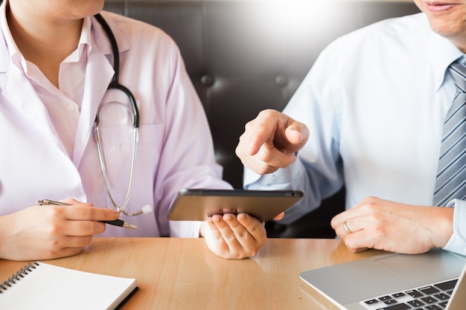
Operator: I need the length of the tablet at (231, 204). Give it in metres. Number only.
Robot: 0.17
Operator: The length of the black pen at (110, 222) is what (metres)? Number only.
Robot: 0.14
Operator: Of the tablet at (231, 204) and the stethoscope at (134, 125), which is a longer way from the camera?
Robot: stethoscope
